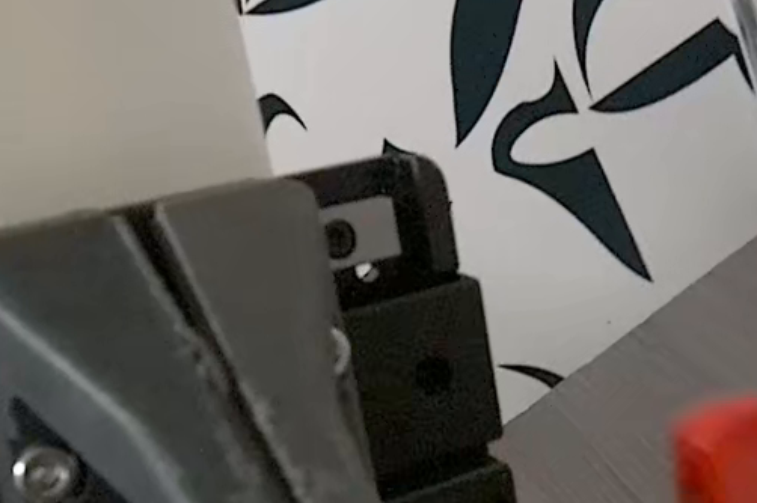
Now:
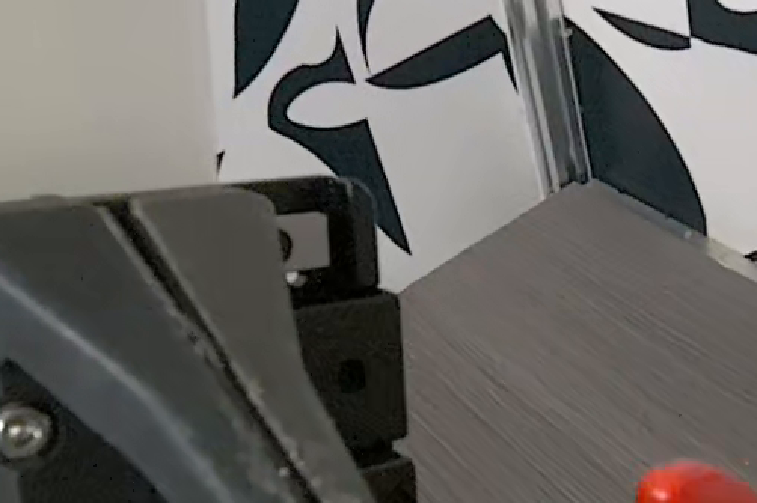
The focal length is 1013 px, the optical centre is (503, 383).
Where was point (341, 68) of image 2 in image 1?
[562, 100]
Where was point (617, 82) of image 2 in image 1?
out of view
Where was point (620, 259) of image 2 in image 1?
out of view
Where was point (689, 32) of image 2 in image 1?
out of view
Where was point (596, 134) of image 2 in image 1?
out of view
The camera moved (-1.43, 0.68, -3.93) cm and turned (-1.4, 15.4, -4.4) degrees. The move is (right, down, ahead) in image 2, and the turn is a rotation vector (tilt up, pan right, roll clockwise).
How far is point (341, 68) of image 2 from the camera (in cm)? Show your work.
Same point in image 1: (562, 100)
Lens distortion: small, but non-square pixels can throw off triangulation
Depth ≈ 69.4 cm
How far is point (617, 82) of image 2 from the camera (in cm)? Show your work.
Same point in image 1: out of view, so can't triangulate
Depth ≈ 71.5 cm
